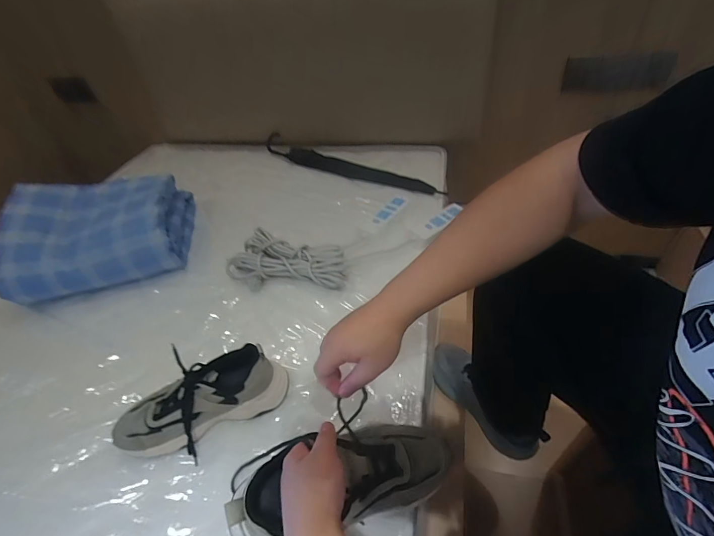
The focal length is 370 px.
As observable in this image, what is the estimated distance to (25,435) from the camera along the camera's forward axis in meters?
0.607

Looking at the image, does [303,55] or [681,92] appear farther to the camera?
[303,55]

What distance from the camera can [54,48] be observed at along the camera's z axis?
1.083 metres

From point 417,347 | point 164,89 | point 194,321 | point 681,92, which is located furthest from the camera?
point 164,89

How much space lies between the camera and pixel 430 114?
136.4 cm

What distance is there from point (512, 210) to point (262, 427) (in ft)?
1.646

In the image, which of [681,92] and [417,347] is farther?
[417,347]

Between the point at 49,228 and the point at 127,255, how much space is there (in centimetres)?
20.0

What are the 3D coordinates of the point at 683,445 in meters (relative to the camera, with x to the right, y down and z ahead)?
(0.236, 0.128, 0.266)

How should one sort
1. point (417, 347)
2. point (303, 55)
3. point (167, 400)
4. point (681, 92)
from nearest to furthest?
point (681, 92) < point (167, 400) < point (417, 347) < point (303, 55)

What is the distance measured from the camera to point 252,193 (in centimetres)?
102.1

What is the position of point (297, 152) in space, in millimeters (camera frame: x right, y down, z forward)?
(-194, -379, 1199)

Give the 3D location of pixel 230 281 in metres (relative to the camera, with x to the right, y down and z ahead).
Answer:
(-0.286, 0.031, 0.830)

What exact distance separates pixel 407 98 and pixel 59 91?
114.5 centimetres

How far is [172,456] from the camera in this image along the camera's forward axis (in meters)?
0.574

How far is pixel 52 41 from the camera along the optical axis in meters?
1.063

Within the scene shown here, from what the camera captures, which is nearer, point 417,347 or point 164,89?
point 417,347

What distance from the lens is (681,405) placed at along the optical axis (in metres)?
0.266

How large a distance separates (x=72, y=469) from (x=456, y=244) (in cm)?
67.7

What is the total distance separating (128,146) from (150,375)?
1.076 metres

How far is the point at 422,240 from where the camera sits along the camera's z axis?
33.66 inches

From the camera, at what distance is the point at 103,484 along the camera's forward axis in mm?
554

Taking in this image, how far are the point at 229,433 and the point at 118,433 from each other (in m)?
0.164
